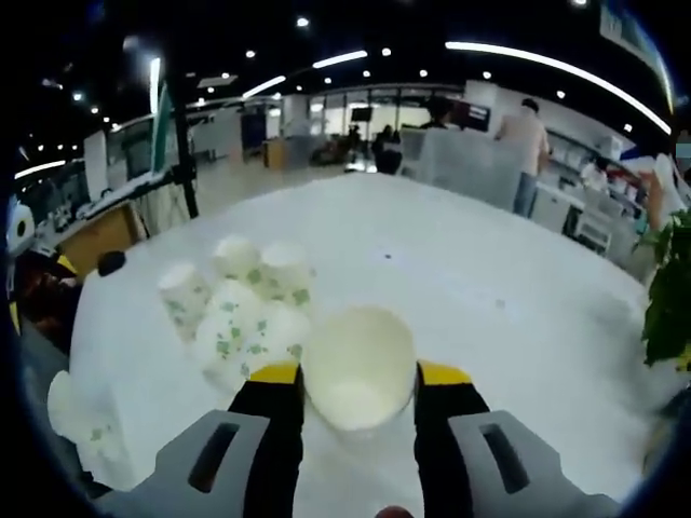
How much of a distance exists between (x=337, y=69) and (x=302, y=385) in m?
6.14

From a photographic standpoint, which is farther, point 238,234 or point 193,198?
point 193,198

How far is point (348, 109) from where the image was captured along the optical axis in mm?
4730

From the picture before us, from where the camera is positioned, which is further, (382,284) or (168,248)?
(168,248)

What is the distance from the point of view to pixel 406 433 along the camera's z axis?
0.499 feet

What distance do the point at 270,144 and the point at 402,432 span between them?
214.78 inches

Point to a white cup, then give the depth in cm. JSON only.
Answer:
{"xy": [360, 367], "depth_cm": 9.8}

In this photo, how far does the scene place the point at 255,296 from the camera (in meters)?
0.20

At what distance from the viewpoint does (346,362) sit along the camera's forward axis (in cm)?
10.1

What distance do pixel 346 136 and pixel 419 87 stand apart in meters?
2.16

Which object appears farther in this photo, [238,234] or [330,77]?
[330,77]

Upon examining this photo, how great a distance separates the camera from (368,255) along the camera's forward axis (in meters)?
0.39

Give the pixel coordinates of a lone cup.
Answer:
(86, 414)

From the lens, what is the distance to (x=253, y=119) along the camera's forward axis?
452.8 centimetres

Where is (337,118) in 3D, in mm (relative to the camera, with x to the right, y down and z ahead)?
(-479, -3576, 4855)

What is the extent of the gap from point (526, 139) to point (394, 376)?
2267mm

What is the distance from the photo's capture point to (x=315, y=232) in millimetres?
459

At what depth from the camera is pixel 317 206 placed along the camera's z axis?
593mm

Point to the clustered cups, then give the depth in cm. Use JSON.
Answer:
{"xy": [240, 303], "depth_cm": 19.0}

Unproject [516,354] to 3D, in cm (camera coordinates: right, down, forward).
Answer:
(19.6, 11.3, 21.5)
